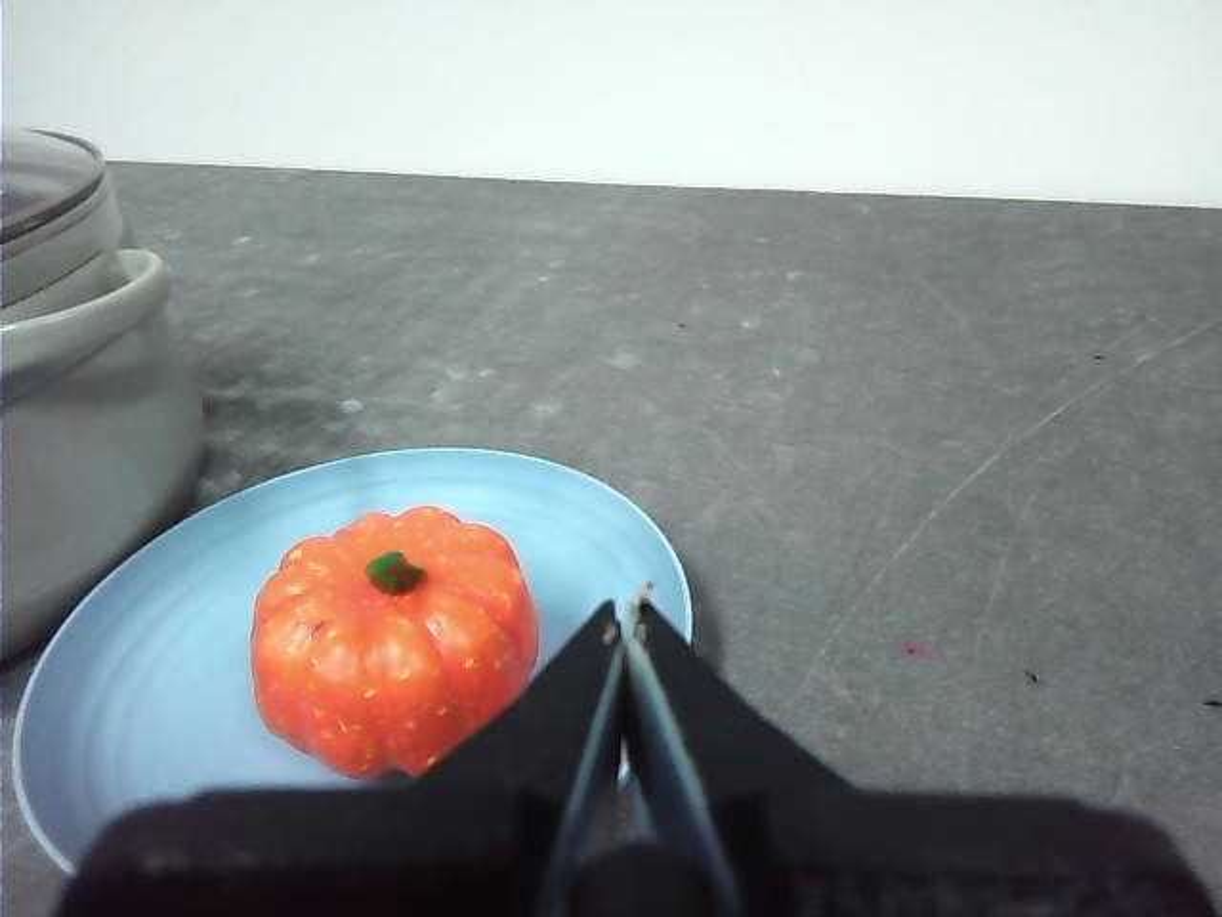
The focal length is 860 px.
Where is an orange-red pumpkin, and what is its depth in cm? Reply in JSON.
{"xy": [396, 640], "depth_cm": 22.4}
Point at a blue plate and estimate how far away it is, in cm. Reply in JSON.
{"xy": [134, 690], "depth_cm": 27.7}
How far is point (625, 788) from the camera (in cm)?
20.8
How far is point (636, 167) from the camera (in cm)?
76.1
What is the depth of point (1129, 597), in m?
0.305
